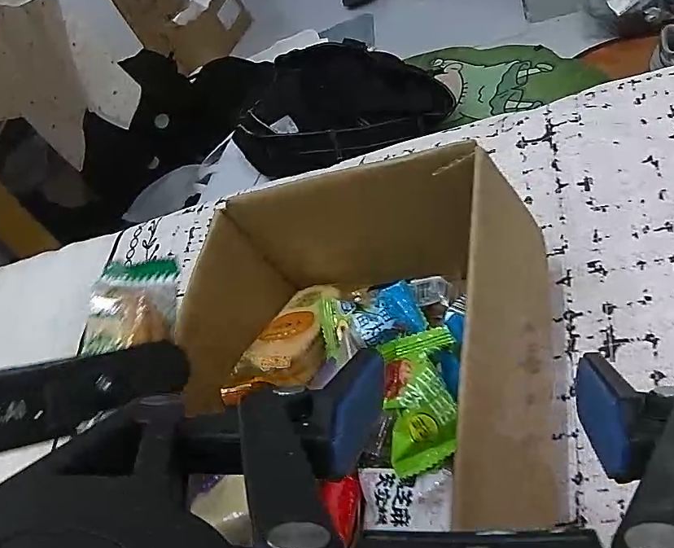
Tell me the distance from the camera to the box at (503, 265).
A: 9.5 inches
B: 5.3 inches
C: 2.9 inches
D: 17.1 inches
A
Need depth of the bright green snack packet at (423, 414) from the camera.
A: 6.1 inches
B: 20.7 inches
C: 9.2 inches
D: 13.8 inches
C
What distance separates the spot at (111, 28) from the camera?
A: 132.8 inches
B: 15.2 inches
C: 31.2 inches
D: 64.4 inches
D
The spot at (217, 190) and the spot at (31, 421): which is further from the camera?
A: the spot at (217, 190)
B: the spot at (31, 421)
A
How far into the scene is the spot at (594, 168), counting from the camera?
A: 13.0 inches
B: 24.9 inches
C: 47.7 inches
A
